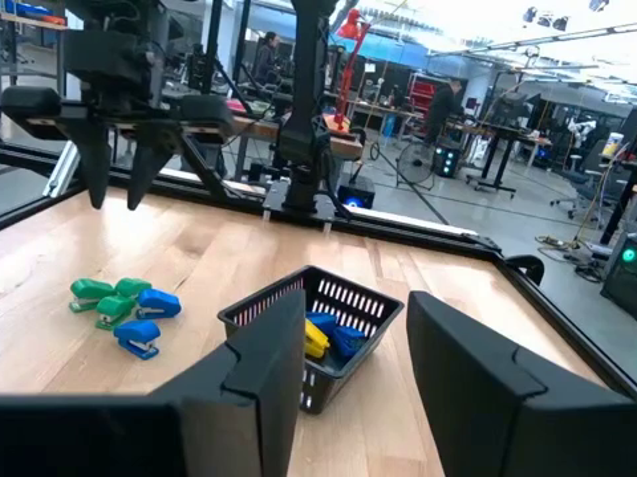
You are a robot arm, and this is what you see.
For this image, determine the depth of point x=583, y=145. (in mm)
Approximately 4618 millimetres
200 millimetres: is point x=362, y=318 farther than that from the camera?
Yep
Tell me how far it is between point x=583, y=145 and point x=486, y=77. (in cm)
Approximately 128.0 centimetres
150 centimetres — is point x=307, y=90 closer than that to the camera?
Yep
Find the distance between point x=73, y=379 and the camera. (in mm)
Approximately 316 millimetres
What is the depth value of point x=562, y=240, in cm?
Approximately 372.6 centimetres
